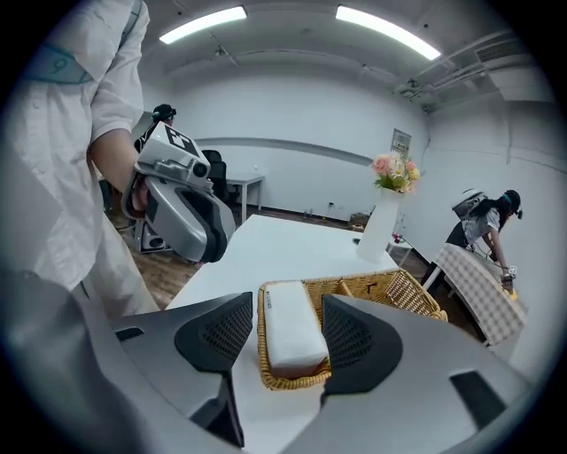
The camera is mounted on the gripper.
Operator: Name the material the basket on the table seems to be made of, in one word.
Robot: wicker
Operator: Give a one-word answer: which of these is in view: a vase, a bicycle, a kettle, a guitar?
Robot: vase
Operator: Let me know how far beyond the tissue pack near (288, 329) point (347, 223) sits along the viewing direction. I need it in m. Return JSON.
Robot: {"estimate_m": 2.56}
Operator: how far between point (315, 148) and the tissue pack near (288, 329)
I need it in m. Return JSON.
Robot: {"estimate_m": 2.59}
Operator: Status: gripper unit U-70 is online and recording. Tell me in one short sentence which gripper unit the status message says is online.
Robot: Gripper unit U-70 is online.
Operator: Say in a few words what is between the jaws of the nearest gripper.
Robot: a white tissue pack
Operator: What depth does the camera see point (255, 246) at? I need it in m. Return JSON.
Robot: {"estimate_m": 0.42}
